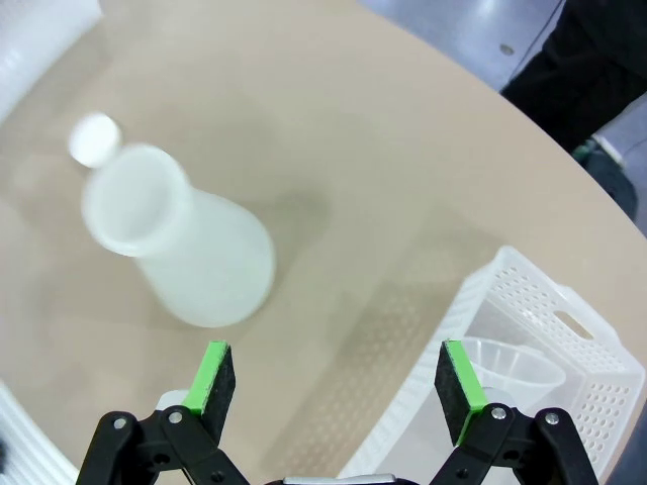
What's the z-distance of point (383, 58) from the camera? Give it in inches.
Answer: 14.1 in
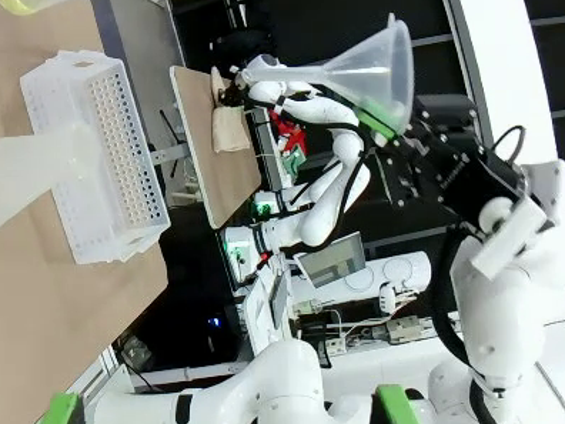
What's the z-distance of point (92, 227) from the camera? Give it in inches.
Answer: 25.2 in
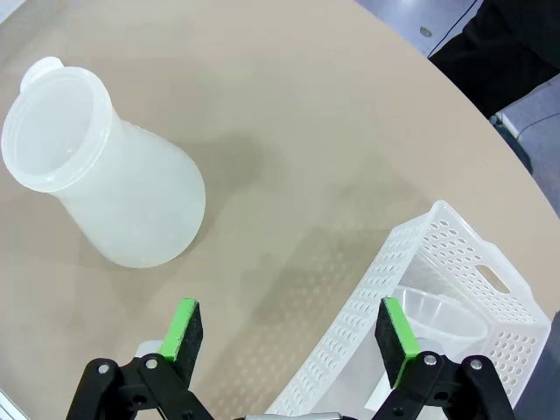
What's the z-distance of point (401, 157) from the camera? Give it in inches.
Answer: 11.8 in
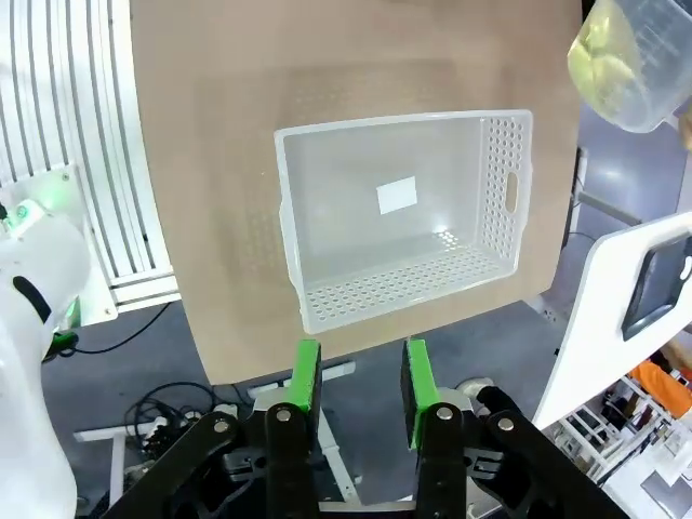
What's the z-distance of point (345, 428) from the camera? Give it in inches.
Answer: 77.5 in
